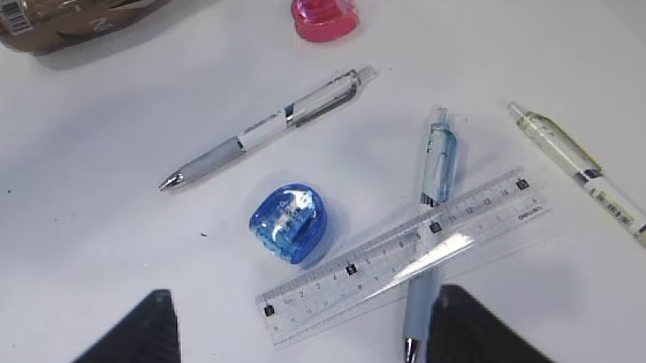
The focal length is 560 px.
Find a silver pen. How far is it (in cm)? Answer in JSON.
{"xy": [267, 128], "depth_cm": 34.2}
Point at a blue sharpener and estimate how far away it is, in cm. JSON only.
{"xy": [289, 222], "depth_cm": 30.6}
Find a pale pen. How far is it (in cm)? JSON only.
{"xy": [598, 190], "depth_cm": 29.8}
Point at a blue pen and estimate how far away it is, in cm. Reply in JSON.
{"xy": [438, 169], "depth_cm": 31.5}
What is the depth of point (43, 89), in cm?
39.3
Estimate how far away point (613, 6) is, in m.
0.348
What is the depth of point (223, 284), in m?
0.316
